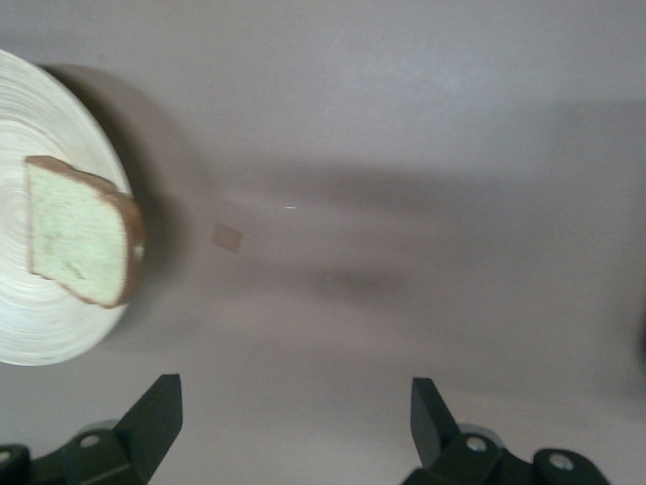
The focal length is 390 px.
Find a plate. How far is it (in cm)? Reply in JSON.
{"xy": [47, 327], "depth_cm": 42.4}
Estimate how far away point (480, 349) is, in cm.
37.3
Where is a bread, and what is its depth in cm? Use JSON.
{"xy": [86, 239], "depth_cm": 36.2}
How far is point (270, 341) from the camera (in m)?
0.411
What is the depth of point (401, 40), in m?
0.312
